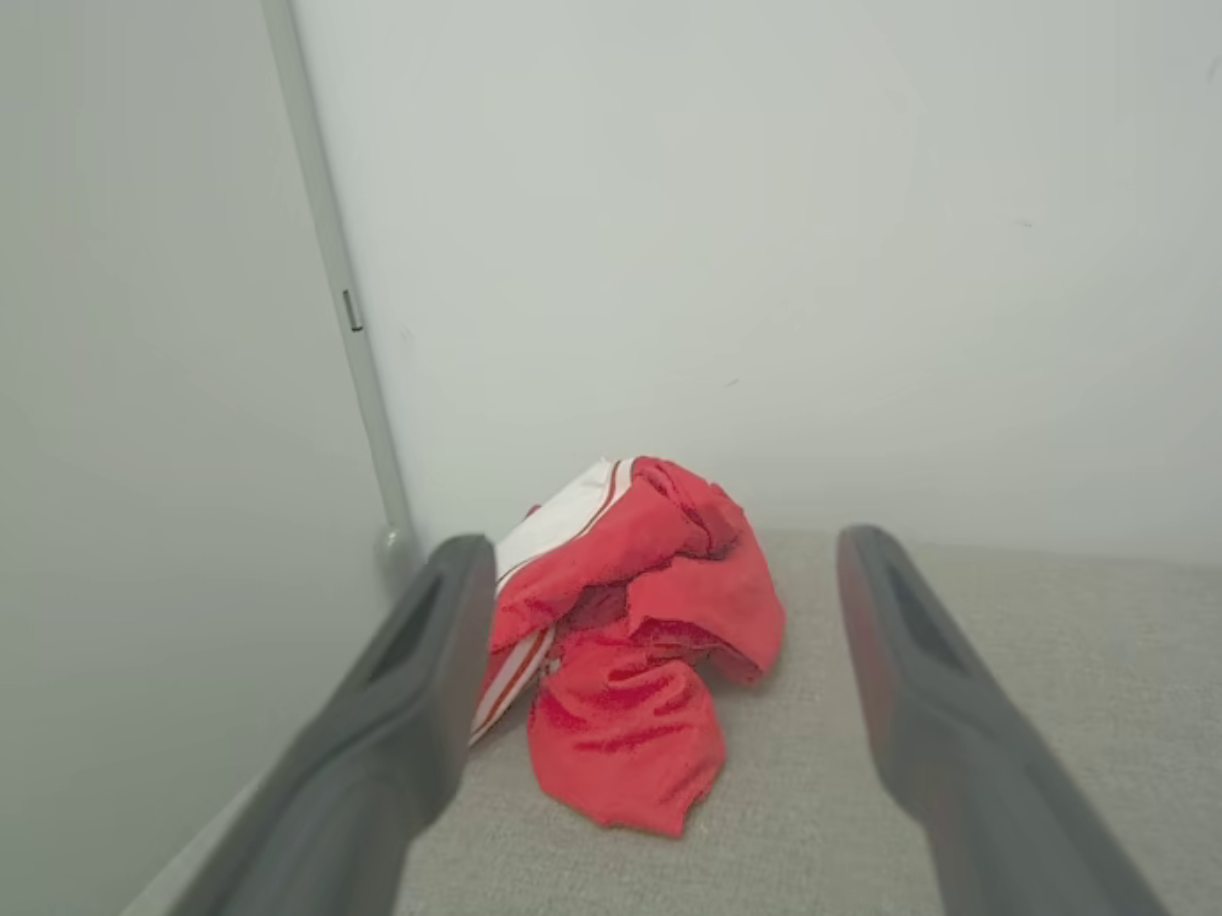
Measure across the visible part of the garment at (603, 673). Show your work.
Physical size ≈ 14.7 cm
Endpoints: (544, 792), (701, 478)
Size in the image = √((701 − 544)² + (792 − 478)²) = 351 px
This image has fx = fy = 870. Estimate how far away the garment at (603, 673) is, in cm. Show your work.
Depth = focal length × physical size ÷ size in the image = 870 × 14.7 ÷ 351 = 36.4 cm
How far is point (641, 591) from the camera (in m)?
0.353
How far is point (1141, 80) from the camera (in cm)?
52.9
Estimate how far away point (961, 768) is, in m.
0.071
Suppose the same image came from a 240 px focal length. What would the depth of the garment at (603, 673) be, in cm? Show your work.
Depth = focal length × physical size ÷ size in the image = 240 × 14.7 ÷ 351 = 10.1 cm
